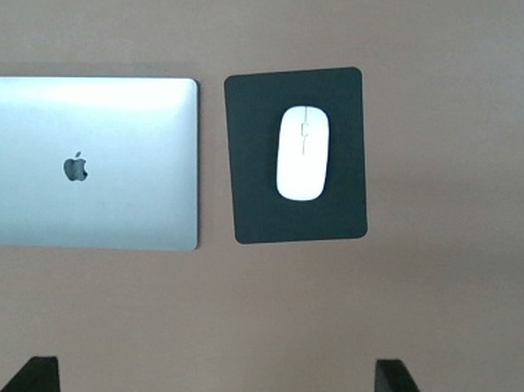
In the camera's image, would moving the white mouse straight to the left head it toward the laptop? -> yes
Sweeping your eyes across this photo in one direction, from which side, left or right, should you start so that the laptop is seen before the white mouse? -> left
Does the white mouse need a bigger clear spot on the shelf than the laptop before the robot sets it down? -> no
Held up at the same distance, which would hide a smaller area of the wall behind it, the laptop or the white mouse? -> the white mouse
